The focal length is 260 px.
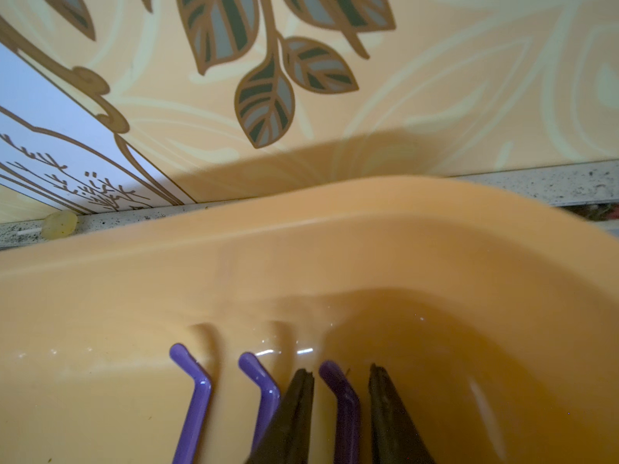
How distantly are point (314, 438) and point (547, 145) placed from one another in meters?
0.155

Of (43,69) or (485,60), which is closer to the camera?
(485,60)

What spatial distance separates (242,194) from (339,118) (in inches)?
3.30

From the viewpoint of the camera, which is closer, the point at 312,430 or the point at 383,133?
the point at 312,430

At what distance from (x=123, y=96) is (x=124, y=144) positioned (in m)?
0.034

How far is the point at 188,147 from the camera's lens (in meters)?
0.146

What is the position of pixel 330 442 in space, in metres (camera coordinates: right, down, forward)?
(0.008, 0.069, 0.091)

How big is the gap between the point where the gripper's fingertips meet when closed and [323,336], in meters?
0.015

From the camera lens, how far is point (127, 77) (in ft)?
0.377

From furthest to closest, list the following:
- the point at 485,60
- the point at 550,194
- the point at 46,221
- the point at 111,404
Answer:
the point at 46,221, the point at 111,404, the point at 550,194, the point at 485,60

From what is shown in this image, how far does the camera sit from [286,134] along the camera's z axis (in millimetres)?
131

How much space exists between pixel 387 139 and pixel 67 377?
20.0cm

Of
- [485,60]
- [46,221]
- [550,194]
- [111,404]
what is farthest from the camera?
[46,221]

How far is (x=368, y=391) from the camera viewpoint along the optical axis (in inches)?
3.58

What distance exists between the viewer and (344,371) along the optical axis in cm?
9.5

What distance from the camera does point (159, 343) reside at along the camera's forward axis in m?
0.126

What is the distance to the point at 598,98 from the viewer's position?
0.095 metres

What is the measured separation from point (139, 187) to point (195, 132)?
72 mm

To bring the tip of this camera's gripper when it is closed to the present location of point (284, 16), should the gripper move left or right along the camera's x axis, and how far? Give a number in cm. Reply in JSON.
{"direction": "left", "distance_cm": 1.7}

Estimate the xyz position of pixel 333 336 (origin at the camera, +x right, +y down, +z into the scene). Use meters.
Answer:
(0.010, 0.037, 0.099)

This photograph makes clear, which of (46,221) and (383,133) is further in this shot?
(46,221)

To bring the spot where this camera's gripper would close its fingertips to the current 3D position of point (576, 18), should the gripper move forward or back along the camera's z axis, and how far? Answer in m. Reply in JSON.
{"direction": "back", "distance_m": 0.017}

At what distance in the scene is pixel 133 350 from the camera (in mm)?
131

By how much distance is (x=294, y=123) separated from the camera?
0.125 m

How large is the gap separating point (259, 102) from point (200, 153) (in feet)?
0.167

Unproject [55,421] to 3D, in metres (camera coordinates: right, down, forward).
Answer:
(-0.126, 0.088, 0.142)

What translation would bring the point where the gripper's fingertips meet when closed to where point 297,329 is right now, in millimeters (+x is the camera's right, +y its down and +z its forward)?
(-13, -15, 9)
